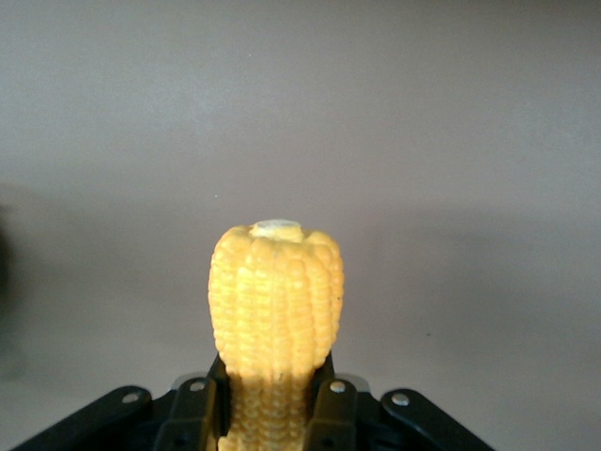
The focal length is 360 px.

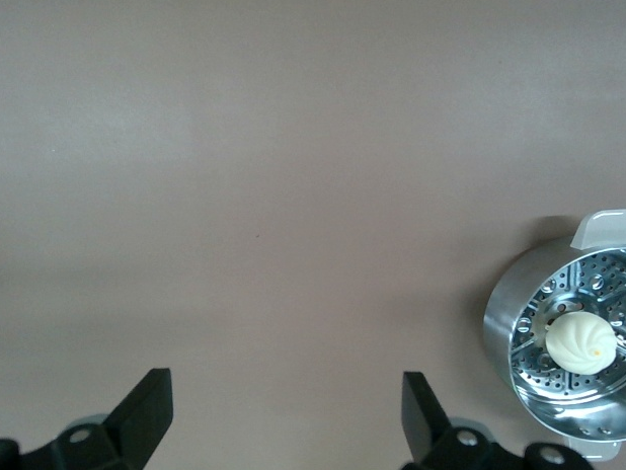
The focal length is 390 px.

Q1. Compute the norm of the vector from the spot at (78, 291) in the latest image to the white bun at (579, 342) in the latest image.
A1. Roughly 648 mm in a straight line.

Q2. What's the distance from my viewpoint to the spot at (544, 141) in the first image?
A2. I'd say 346 mm.

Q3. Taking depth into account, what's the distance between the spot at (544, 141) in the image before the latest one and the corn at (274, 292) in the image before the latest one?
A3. approx 347 mm

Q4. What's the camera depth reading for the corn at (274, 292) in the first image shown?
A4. The camera is 118 mm from the corn at (274, 292) in the first image shown.

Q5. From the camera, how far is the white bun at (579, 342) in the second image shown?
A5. Somewhere near 470 mm.

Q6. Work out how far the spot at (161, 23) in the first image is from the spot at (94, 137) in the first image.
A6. About 142 mm, straight-line.

